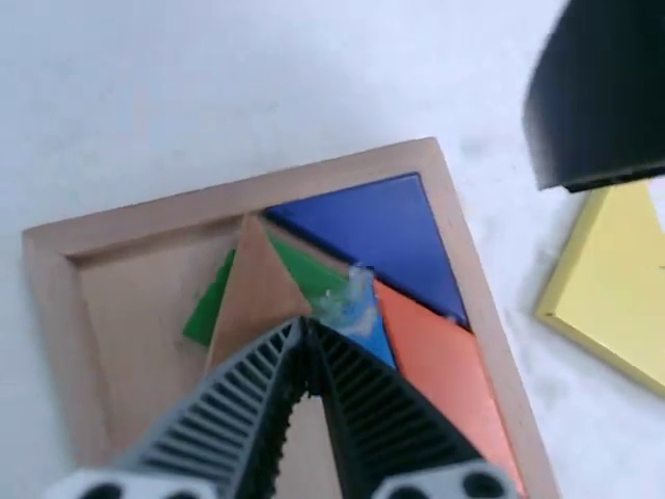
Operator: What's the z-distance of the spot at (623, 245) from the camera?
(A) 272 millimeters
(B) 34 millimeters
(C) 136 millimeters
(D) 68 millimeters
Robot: C
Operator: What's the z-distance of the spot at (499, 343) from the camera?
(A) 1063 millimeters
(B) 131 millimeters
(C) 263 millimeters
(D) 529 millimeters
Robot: B
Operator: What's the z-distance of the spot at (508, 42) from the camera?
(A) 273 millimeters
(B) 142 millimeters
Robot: B
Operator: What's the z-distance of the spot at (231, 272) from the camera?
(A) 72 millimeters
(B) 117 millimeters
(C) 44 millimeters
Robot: B
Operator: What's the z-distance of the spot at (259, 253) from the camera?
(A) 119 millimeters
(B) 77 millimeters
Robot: A
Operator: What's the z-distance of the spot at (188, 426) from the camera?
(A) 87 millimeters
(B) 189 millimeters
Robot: A
